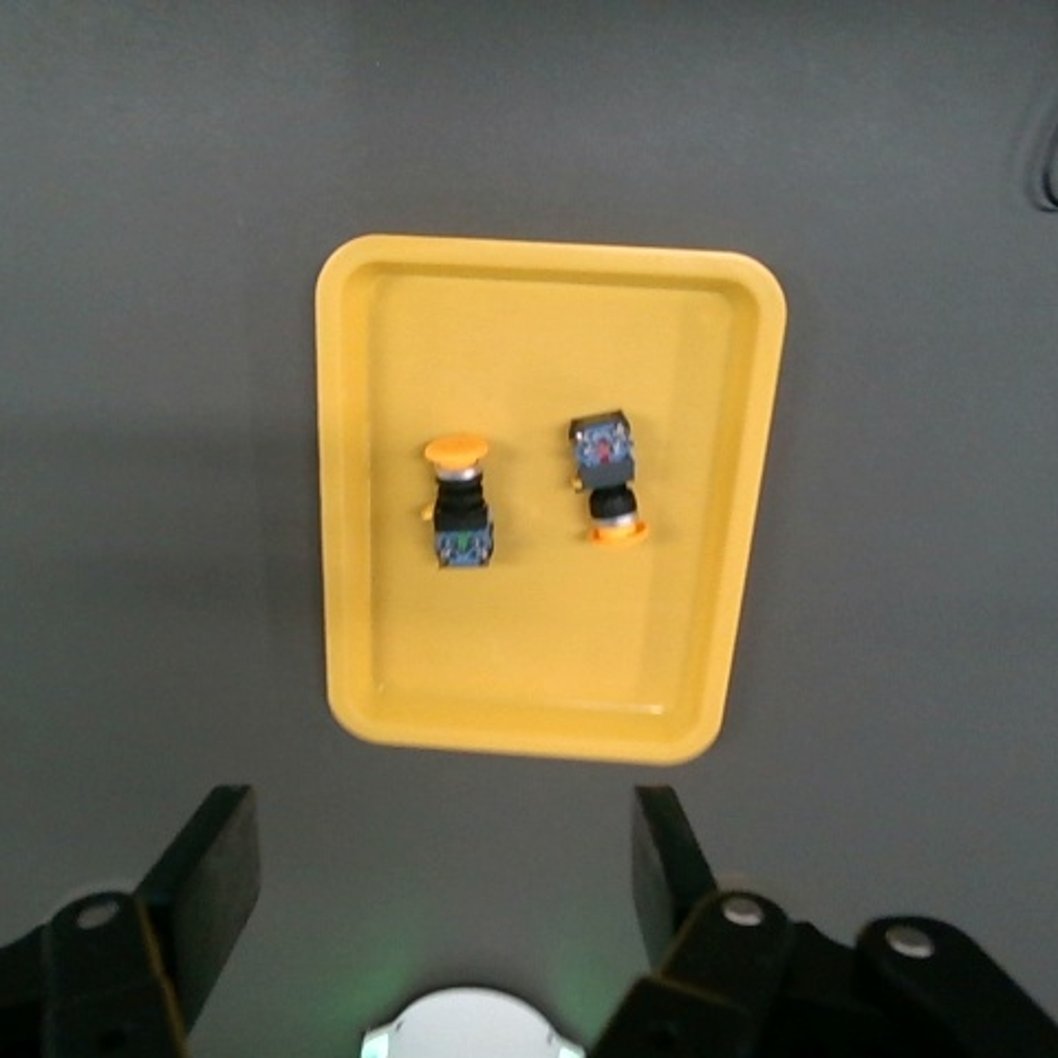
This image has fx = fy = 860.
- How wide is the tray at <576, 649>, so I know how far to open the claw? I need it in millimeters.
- Probably around 264 mm.
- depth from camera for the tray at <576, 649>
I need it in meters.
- Close to 0.586 m.
